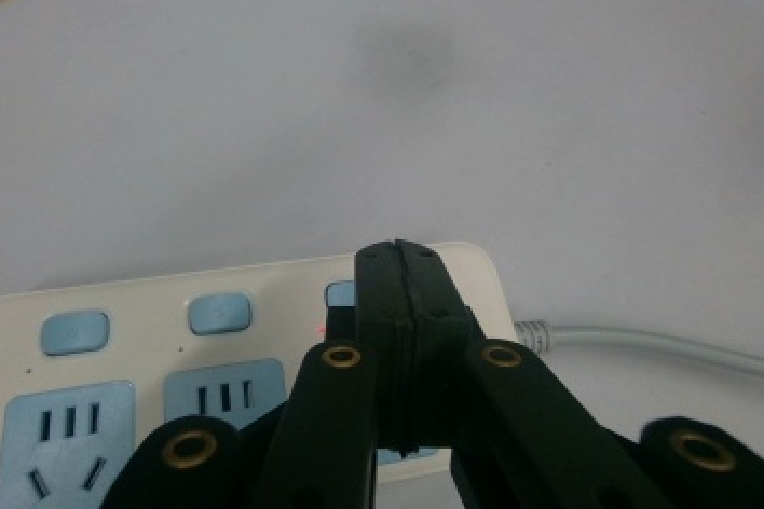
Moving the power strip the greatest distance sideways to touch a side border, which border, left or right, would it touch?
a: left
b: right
b
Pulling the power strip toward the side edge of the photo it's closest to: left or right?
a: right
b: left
b
